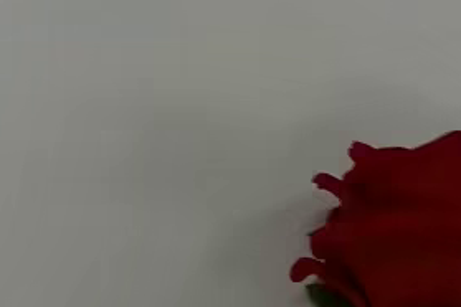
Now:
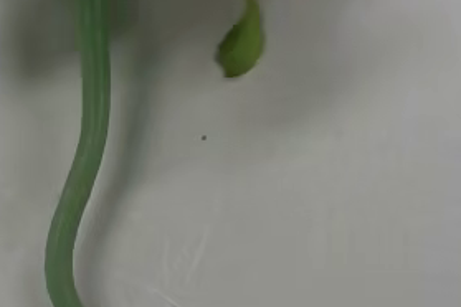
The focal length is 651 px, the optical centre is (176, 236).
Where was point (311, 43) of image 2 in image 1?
out of view
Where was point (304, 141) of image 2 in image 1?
out of view
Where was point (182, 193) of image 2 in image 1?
out of view
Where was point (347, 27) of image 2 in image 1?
out of view
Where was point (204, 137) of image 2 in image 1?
out of view
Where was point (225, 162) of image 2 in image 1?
out of view
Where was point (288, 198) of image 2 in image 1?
out of view
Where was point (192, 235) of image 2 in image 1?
out of view
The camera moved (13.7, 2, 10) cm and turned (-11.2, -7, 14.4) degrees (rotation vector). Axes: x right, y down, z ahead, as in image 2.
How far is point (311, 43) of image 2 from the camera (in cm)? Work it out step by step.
Same point in image 1: out of view, so can't triangulate
Depth ~ 11.1 cm
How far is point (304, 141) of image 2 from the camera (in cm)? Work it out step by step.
Same point in image 1: out of view, so can't triangulate
Depth ~ 11.0 cm
